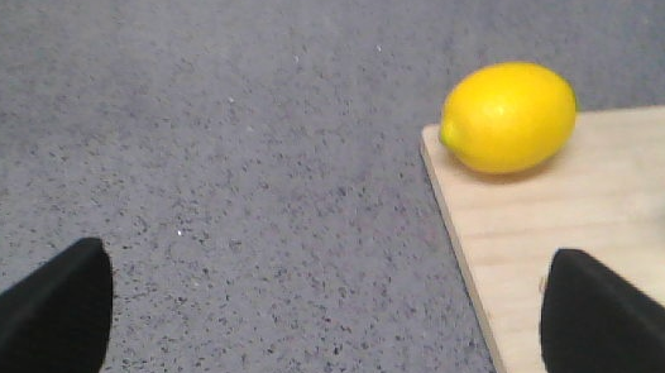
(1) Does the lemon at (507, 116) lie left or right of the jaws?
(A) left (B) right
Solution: B
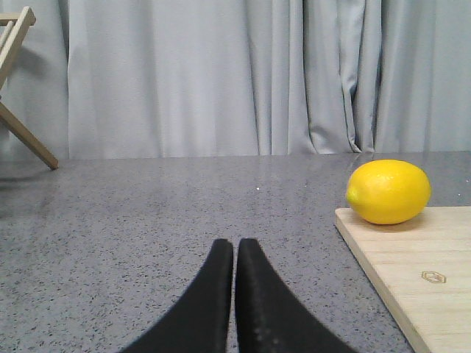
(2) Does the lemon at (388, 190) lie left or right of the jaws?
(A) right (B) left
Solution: A
